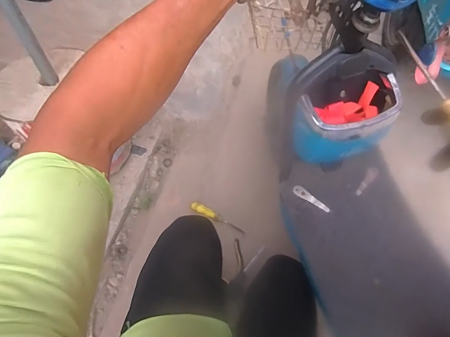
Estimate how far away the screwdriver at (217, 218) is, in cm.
100.1
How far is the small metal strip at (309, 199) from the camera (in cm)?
72.4
